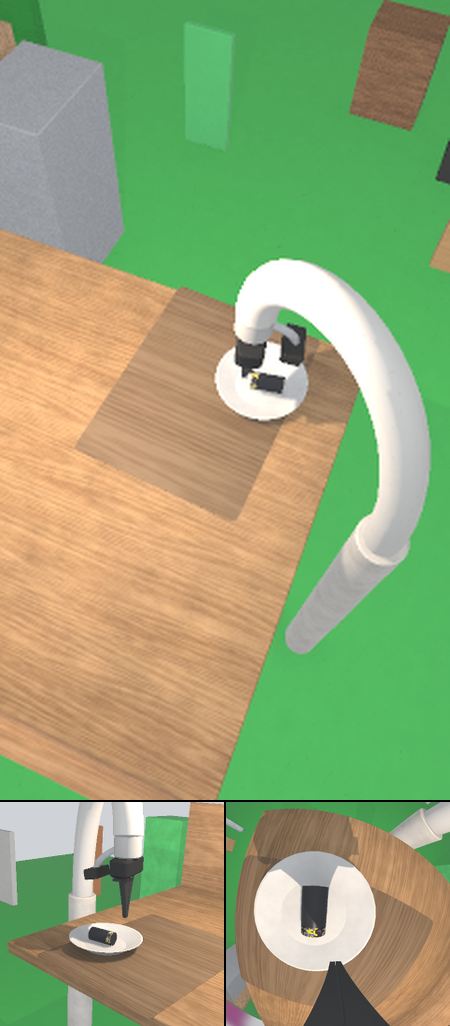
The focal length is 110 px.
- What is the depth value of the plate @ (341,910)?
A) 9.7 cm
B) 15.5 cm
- B
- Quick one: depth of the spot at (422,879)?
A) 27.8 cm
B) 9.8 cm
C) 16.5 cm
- C
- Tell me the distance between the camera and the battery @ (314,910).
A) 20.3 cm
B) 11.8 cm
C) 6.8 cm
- B
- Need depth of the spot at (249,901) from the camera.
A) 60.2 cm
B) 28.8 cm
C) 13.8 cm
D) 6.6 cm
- C
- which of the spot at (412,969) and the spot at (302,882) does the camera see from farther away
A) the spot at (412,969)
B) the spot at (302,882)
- A
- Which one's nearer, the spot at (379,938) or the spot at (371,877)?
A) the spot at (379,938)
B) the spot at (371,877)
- B
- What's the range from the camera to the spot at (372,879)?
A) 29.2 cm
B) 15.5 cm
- B
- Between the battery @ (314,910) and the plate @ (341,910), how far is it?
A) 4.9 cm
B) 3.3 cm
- A
